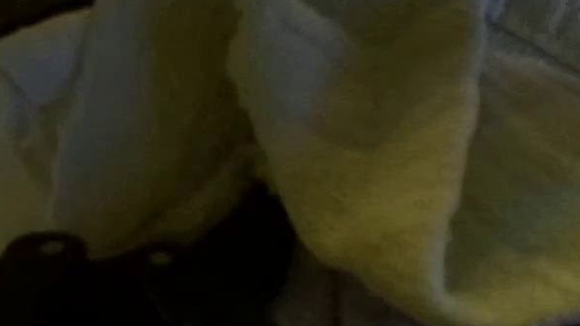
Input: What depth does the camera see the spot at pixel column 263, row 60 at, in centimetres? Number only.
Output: 12.6
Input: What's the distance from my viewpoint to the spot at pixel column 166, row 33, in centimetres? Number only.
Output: 13.2
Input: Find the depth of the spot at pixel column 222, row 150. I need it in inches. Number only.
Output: 5.5
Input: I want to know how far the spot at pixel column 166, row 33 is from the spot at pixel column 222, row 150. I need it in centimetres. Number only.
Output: 2.5
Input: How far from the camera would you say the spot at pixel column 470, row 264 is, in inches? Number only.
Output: 4.4
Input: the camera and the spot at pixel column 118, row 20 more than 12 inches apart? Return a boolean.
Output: false
